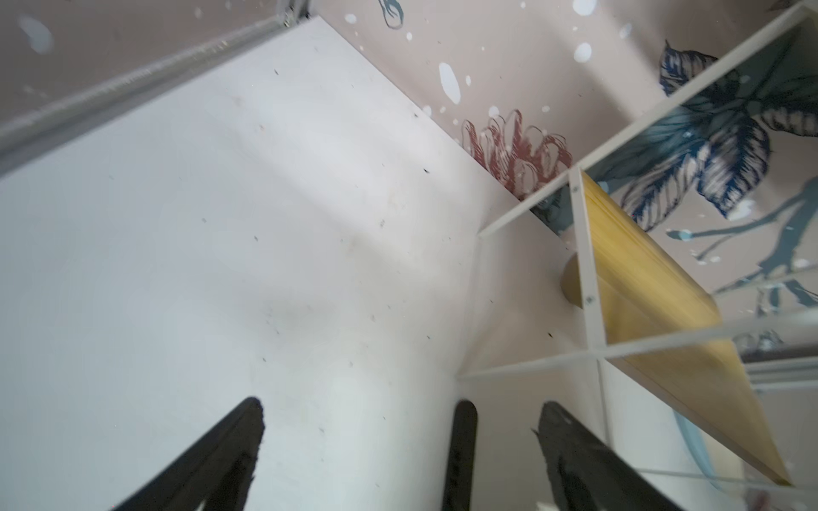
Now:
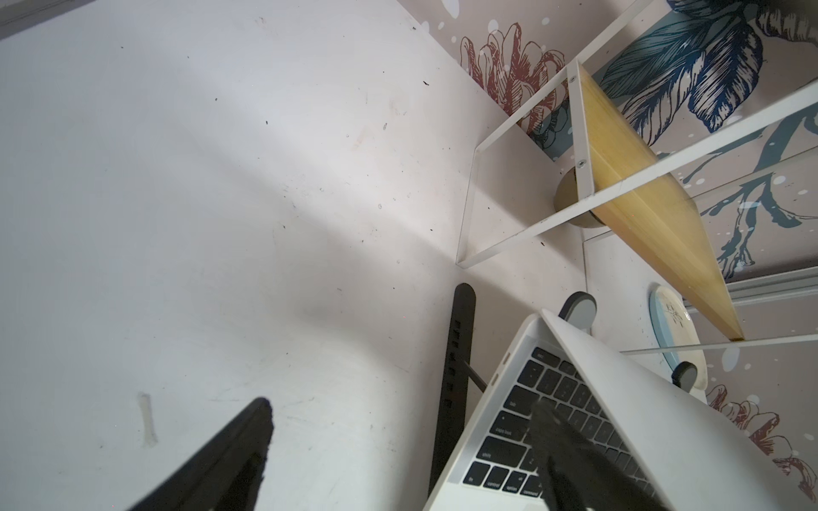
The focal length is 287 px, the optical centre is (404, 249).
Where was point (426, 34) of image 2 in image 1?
[427, 119]
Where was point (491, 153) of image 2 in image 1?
[495, 238]
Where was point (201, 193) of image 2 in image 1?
[172, 333]
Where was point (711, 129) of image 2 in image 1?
[722, 213]
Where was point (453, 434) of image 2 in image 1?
out of view
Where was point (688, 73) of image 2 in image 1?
[694, 159]
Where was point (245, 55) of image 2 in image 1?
[240, 166]
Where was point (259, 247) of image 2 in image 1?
[232, 391]
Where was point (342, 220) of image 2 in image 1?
[330, 341]
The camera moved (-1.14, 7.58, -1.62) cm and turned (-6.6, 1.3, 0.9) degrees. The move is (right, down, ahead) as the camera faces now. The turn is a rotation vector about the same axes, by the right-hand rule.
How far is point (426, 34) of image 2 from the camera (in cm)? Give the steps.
Match in image 1: (427, 119)
Lens distortion: small, but non-square pixels can throw off triangulation
Estimated depth ~ 48.9 cm
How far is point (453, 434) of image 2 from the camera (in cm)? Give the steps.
Match in image 1: out of view, so can't triangulate
Estimated depth ~ 26.1 cm
